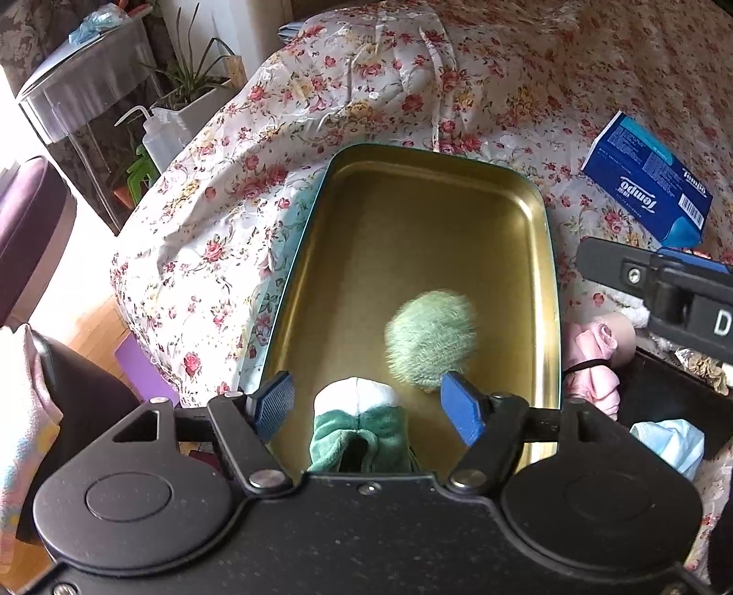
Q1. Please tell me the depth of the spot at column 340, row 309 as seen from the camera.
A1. 25.3 cm

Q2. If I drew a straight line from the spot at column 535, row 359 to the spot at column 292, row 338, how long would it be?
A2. 18.0 cm

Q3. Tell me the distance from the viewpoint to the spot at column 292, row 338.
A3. 23.8 cm

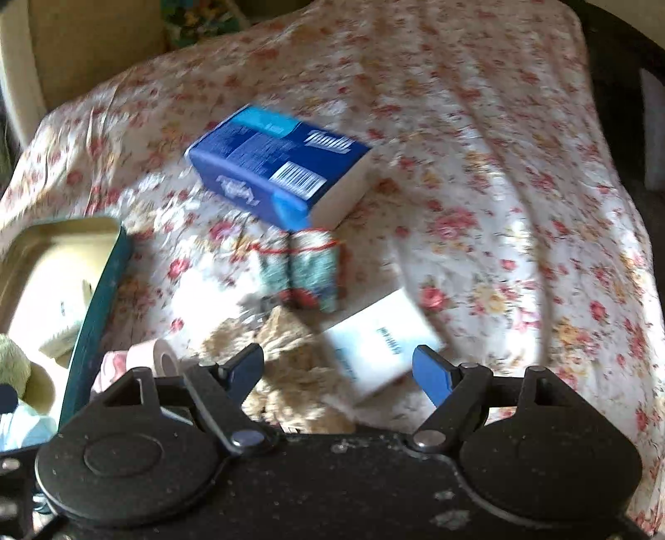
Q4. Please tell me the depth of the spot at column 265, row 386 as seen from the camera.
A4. 14.4 cm

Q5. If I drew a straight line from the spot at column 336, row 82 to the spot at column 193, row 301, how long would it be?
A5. 39.0 cm

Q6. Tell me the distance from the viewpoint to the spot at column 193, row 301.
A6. 22.8 cm

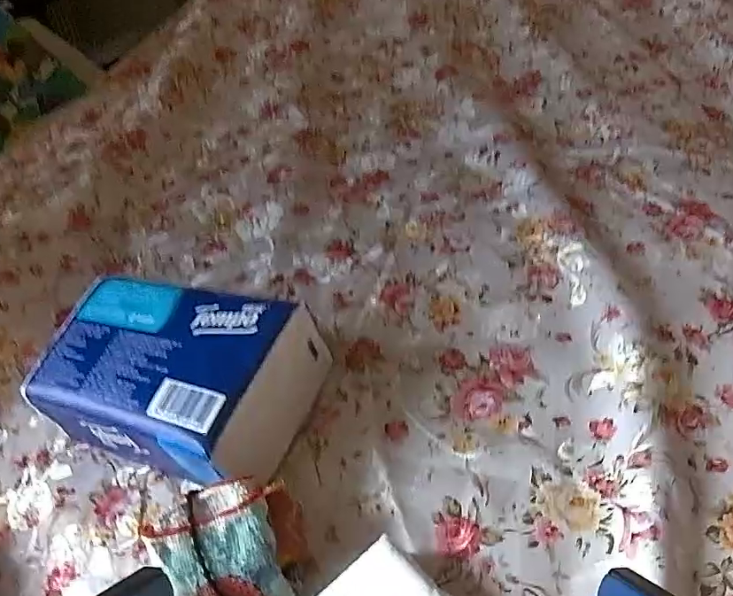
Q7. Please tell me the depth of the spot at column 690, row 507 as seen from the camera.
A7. 23.0 cm

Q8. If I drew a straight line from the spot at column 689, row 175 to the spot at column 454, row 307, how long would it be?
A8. 20.4 cm

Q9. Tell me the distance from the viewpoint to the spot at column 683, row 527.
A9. 22.2 cm

